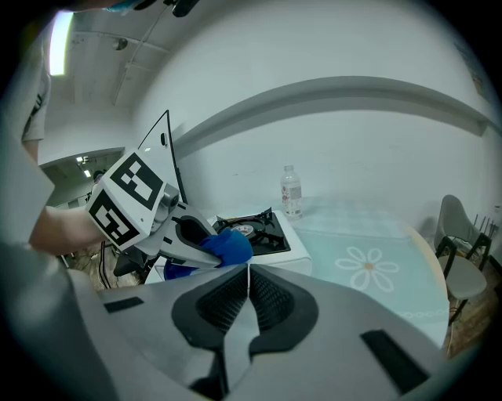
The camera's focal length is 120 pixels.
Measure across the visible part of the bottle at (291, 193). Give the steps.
Real span: about 22.9 cm
Edges: (291, 165), (291, 219)
Span in the image = 219 - 165 = 54 px
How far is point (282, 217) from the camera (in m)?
0.357
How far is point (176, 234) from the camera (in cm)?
14.3
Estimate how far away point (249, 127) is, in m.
0.835
